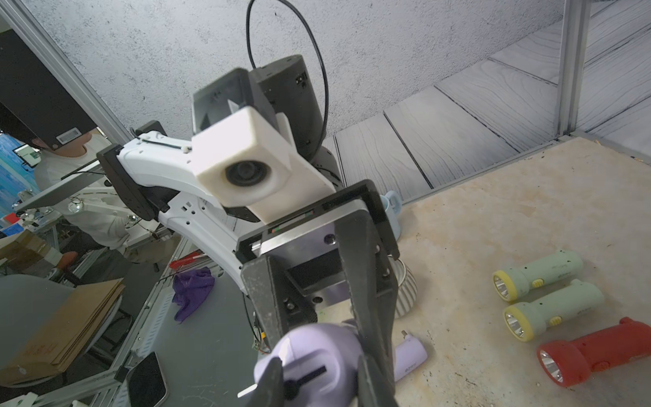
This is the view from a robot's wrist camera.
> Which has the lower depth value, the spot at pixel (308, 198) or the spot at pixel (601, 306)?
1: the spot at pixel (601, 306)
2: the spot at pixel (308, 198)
2
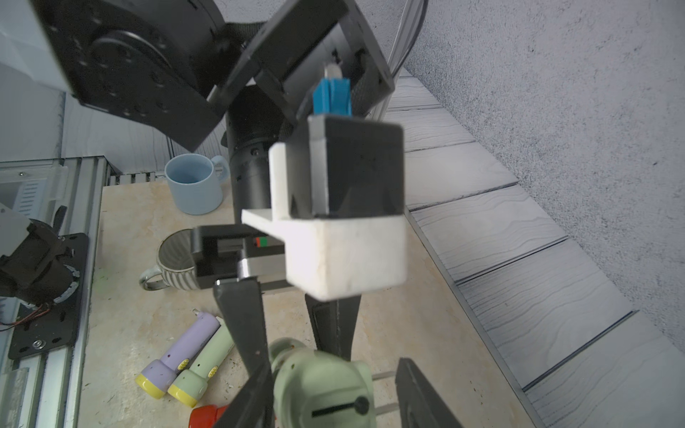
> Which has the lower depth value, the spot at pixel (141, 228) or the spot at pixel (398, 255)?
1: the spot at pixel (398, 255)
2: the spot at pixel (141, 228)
1
